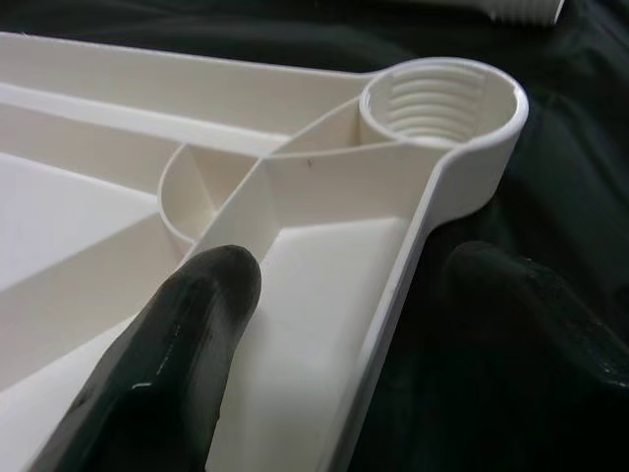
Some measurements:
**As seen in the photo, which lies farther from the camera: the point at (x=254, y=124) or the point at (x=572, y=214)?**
point at (x=254, y=124)

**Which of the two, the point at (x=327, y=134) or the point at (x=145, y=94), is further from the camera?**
point at (x=145, y=94)

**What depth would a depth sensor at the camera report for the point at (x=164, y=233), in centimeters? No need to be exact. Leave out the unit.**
14

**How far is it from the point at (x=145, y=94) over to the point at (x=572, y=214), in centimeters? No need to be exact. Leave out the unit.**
20

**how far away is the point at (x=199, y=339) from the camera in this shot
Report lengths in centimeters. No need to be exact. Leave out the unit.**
6

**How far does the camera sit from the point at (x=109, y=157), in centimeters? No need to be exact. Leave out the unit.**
18

